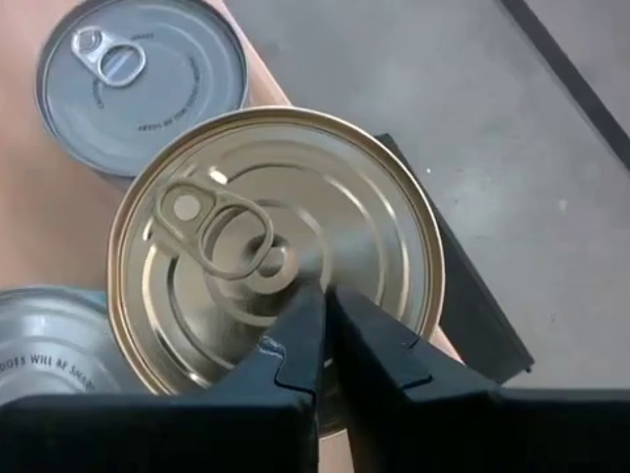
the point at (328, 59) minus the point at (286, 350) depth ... 120.7 centimeters.
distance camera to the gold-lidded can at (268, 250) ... 10.8 centimeters.
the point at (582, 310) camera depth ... 120.5 centimeters.
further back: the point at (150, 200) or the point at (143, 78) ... The point at (143, 78).
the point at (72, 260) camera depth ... 18.3 centimeters.
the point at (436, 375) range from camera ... 6.4 centimeters.
